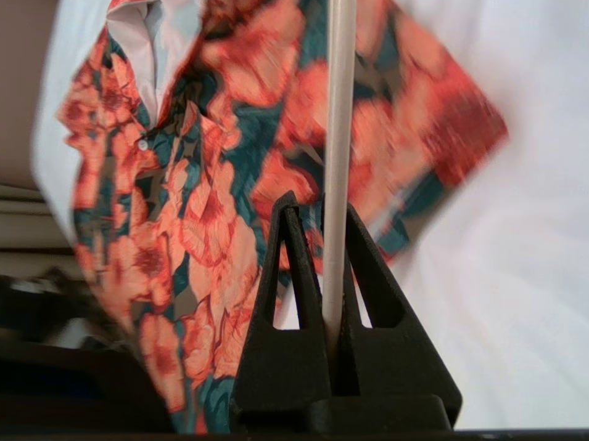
How far away does the shirt at (196, 201) sit from the point where this was shot in centimetres?
=> The camera is separated from the shirt at (196, 201) by 36.4 cm.
I need the actual distance from the point at (14, 354) to the point at (502, 252), not the on-screen one. I need it in centimetres.
=> Taking depth into account, the point at (14, 354) and the point at (502, 252) are 49.5 cm apart.
Report the depth value at the point at (243, 201). I need it in centimetres.
=> Measured from the camera, the point at (243, 201) is 30.5 cm away.
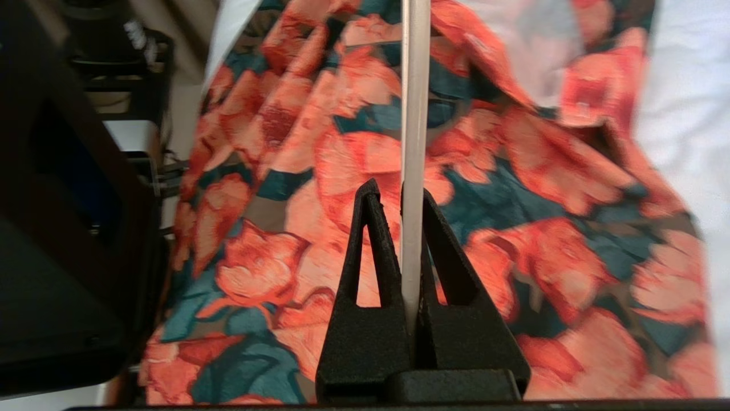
How far away does the point at (442, 188) sit from the point where this was shot in centimetres?
=> The camera is separated from the point at (442, 188) by 28.6 cm.
I need the actual distance from the point at (442, 188) to the point at (271, 254), not the on-screen one. I need it in centimetres.
=> Taking depth into account, the point at (442, 188) and the point at (271, 254) are 14.9 cm apart.
Report the depth value at the point at (159, 87). I need it in centimetres.
=> Measured from the camera, the point at (159, 87) is 52.6 cm away.
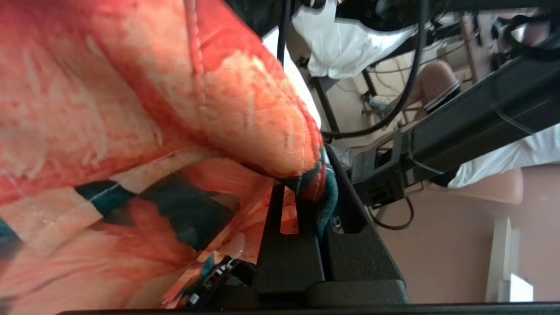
How far away does the point at (352, 34) sit from the point where this was shot in centimetres?
=> The camera is separated from the point at (352, 34) by 94.7 cm.
I need the actual distance from the point at (429, 90) to the point at (351, 30), not the on-screen one. I need it in centimetres.
=> Taking depth into account, the point at (429, 90) and the point at (351, 30) are 80.8 cm apart.
Report the depth value at the point at (371, 105). I need it in centimetres.
=> Measured from the camera, the point at (371, 105) is 185.0 cm away.
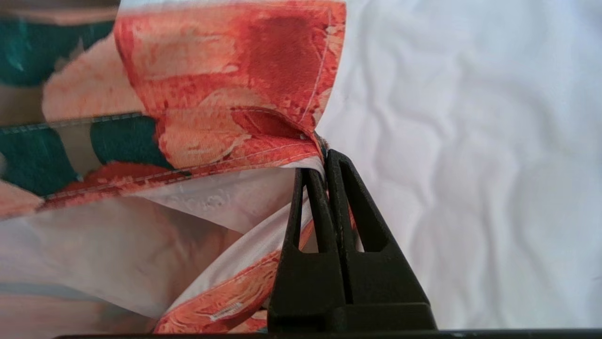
How far away does the point at (576, 320) sit from the point where this was shot in centimetres?
=> The camera is separated from the point at (576, 320) by 20.0 cm.
I need the actual distance from the point at (400, 134) to the point at (576, 320), not the on-screen one. I need it in centimetres.
=> Taking depth into account, the point at (400, 134) and the point at (576, 320) are 18.3 cm apart.
Report the depth value at the point at (526, 195). I need it in centimetres.
=> Measured from the camera, the point at (526, 195) is 22.4 cm away.
